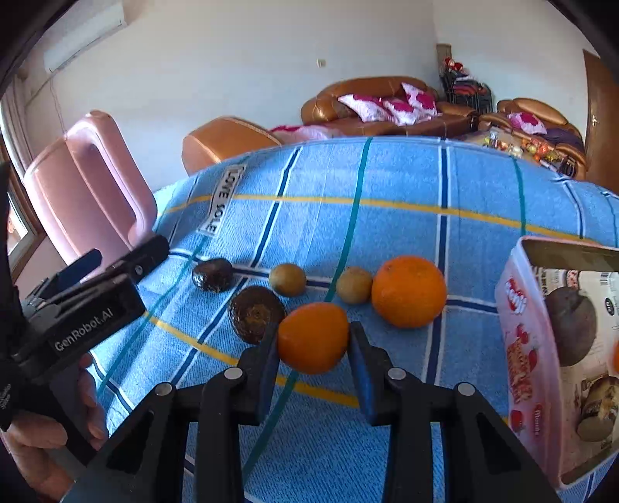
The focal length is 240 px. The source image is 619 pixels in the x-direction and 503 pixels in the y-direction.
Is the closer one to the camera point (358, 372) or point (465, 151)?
point (358, 372)

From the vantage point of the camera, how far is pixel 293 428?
107mm

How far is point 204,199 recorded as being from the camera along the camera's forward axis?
26.9 cm

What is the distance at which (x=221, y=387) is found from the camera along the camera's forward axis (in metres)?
0.07

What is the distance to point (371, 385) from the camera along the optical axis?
0.07 meters

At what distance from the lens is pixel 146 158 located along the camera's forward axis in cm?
149.9

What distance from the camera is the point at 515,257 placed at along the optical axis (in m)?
0.10

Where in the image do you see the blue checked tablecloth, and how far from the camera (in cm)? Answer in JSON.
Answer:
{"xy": [406, 182], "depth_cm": 18.9}

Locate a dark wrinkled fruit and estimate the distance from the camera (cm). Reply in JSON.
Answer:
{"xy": [256, 314], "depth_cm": 14.4}

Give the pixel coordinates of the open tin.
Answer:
[518, 348]

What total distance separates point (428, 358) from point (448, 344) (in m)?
0.02

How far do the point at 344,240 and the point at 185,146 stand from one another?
1361 mm

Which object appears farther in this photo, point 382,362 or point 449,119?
point 449,119

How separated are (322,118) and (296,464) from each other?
2284mm

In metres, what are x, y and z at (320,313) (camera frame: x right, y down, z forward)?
(0.004, 0.022, 0.111)

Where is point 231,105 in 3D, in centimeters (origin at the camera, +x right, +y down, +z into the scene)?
(-71.1, -141.6, 165.1)

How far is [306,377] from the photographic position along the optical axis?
12.9 centimetres

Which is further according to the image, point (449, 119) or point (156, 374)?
point (449, 119)

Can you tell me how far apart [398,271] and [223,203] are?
0.696ft

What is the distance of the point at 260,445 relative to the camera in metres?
0.10
